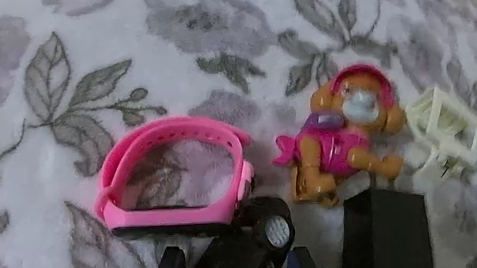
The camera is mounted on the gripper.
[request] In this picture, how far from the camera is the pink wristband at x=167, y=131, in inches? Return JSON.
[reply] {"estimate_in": 5.5}
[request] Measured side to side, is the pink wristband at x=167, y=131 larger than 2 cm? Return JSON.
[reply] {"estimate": true}
